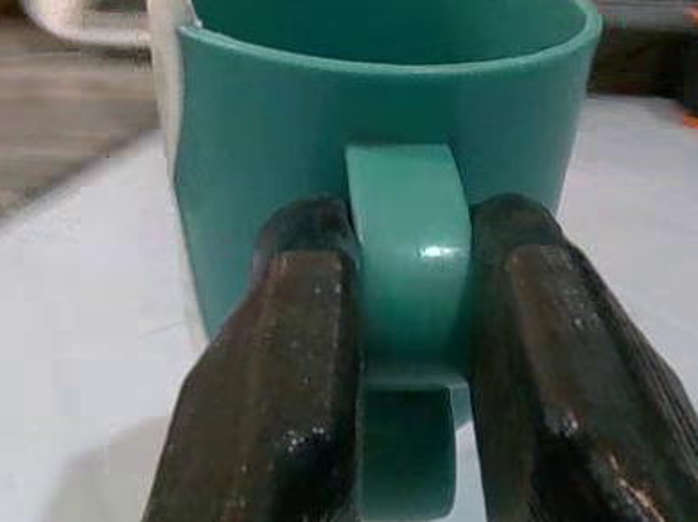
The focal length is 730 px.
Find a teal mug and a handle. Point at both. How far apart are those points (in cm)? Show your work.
Teal mug: pixel (401, 81), depth ≈ 9.6 cm
Handle: pixel (406, 189), depth ≈ 9.2 cm
Gap across the image ≈ 1.4 cm
Depth gap = 9.6 − 9.2 = 0.4 cm
Distance = √(gap across the image² + depth gap²) = √(1.4² + 0.4²) = 1.5 cm
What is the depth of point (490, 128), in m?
0.104
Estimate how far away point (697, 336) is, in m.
0.285
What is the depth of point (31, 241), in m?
0.375
